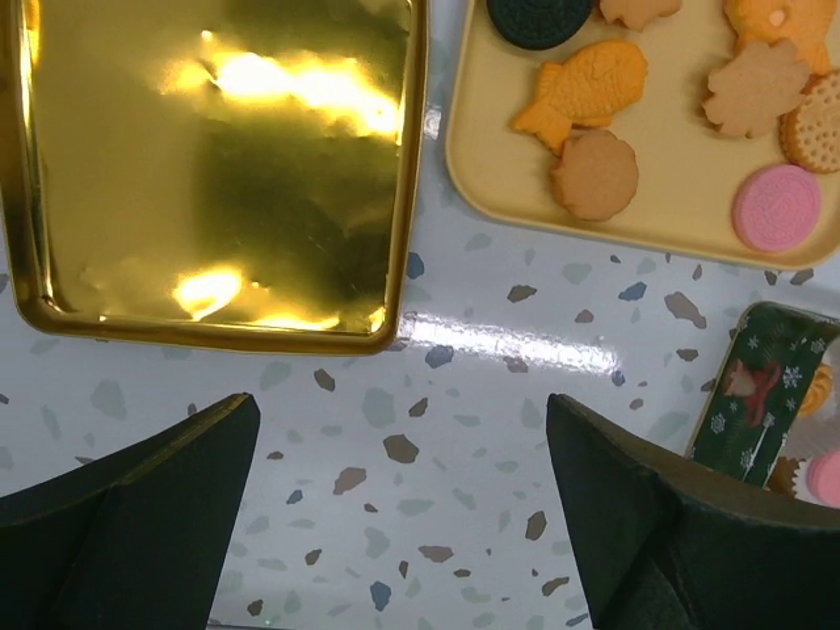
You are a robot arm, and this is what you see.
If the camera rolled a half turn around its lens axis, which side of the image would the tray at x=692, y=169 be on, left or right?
left
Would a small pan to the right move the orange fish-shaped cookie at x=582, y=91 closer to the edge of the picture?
no
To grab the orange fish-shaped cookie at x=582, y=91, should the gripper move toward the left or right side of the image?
right
